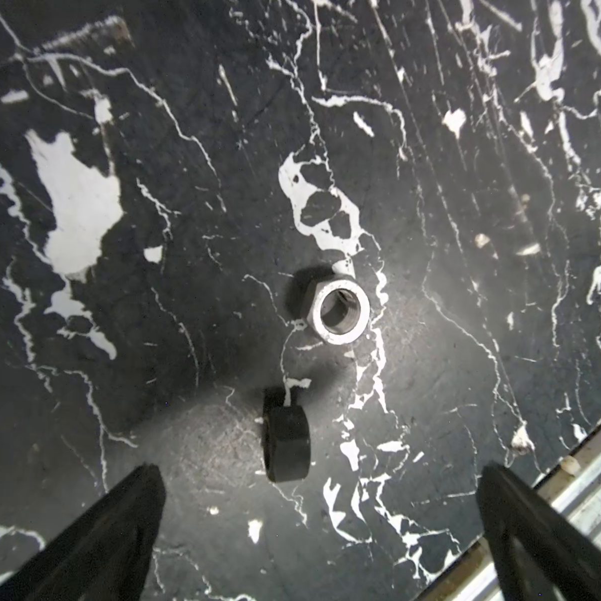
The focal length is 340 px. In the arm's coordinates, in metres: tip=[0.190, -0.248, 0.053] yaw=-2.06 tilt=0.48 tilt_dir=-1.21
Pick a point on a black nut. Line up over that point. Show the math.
Black nut: pixel (284, 447)
Spot straight below the gripper: (303, 442)
Offset right in the image ≈ -0.006 m
Offset up in the image ≈ -0.001 m
Image right, in the arm's axes = (cos(yaw), sin(yaw)) = (cos(-2.06), sin(-2.06)) = (-0.470, -0.883)
Image up, in the arm's axes = (-sin(yaw), cos(yaw)) = (0.883, -0.470)
Move = offset right × image right + offset up × image up = -0.006 × (-0.470, -0.883) + (-0.001) × (0.883, -0.470) = (0.002, 0.006) m
Goal = tip + move = (0.190, -0.248) + (0.002, 0.006) = (0.192, -0.242) m
Length of the move = √(0.002² + 0.006²) = 0.006 m
Lined up before the move (within 0.02 m)? 0.006 < 0.02, so yes
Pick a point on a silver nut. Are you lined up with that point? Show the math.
Silver nut: pixel (339, 313)
Spot straight below the gripper: (303, 442)
Offset right in the image ≈ 0.020 m
Offset up in the image ≈ 0.038 m
Image right, in the arm's axes = (cos(yaw), sin(yaw)) = (cos(-2.06), sin(-2.06)) = (-0.470, -0.883)
Image up, in the arm's axes = (-sin(yaw), cos(yaw)) = (0.883, -0.470)
Move = offset right × image right + offset up × image up = 0.020 × (-0.470, -0.883) + 0.038 × (0.883, -0.470) = (0.024, -0.036) m
Goal = tip + move = (0.190, -0.248) + (0.024, -0.036) = (0.214, -0.284) m
Length of the move = √(0.024² + (-0.036)²) = 0.043 m
Lined up (within 0.02 m)? 0.043 ≥ 0.02, so no
